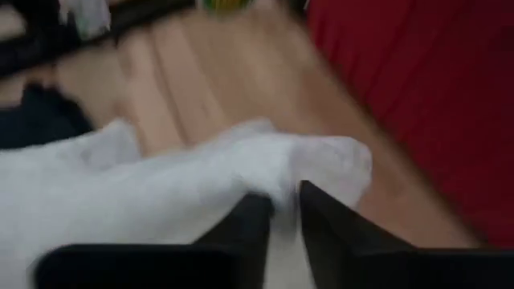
I need to move sideways to line up with the navy garment at (46, 120), and the move is 29.0 centimetres to the left.
